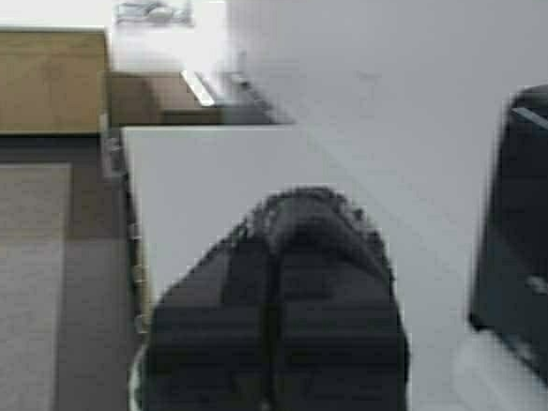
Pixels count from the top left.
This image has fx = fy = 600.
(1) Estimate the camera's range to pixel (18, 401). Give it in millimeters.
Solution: Pixel (18, 401) sits about 1781mm away.
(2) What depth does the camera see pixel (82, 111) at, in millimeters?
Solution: It's roughly 3850mm from the lens.
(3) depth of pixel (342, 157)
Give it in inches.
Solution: Roughly 60.2in.
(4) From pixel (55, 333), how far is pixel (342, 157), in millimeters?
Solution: It comes to 1204mm.
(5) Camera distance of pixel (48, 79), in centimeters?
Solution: That's 373.2cm.
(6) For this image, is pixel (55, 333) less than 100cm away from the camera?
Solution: no
